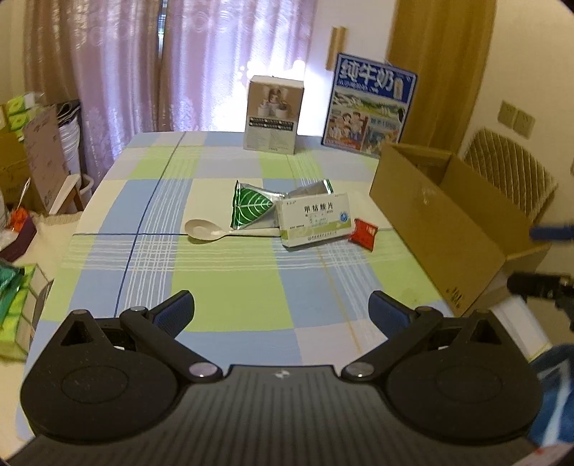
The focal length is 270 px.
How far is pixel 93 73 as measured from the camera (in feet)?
3.352

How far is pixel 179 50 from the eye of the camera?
1.109 meters

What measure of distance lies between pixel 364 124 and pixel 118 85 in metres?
1.311

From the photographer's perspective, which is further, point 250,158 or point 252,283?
point 250,158

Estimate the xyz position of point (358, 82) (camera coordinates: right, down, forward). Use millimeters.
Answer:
(197, -382, 607)

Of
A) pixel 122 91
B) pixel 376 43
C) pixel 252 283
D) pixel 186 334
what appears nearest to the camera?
pixel 186 334

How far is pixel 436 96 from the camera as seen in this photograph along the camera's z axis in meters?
0.772

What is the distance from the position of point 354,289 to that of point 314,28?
4.672 ft

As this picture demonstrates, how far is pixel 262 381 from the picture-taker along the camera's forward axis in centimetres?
5.6

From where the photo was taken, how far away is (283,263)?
14.89 inches

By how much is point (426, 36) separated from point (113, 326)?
101.1cm

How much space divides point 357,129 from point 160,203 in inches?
21.33

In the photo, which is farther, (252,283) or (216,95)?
(216,95)

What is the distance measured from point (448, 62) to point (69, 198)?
1674mm

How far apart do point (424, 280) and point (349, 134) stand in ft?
1.557

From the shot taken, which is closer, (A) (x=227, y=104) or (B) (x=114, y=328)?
(B) (x=114, y=328)

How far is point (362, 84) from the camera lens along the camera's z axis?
23.93 inches

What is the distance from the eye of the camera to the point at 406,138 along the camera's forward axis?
871 mm

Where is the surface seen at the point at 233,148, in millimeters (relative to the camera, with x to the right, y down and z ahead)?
(-123, -199, 642)

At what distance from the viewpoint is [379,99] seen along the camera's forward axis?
623 millimetres

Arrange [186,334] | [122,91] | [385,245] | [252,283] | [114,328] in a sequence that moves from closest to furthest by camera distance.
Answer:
[114,328], [186,334], [252,283], [385,245], [122,91]

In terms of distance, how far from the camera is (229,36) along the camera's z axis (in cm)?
115.0

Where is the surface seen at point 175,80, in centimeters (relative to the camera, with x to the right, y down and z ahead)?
(-57.6, -80.1, 120.6)
